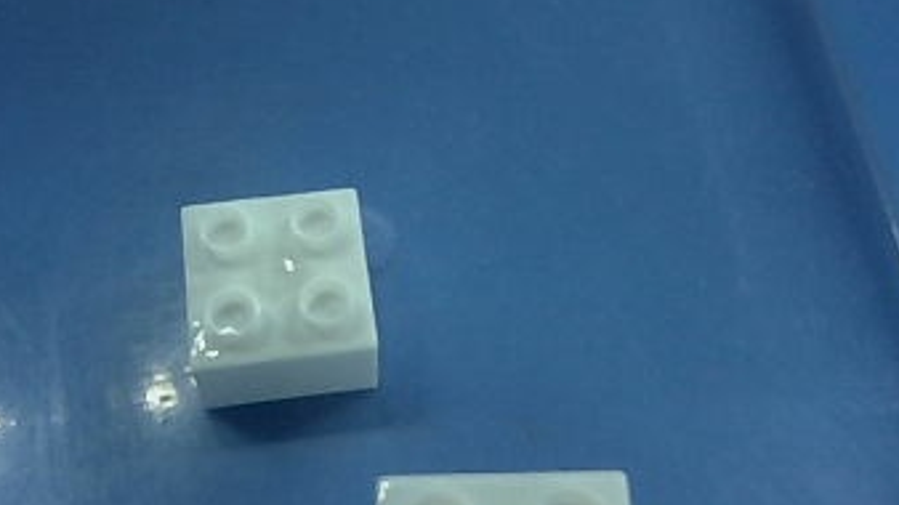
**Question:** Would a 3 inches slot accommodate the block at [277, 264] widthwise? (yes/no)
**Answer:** Yes.

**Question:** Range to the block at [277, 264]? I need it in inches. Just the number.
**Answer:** 8.6

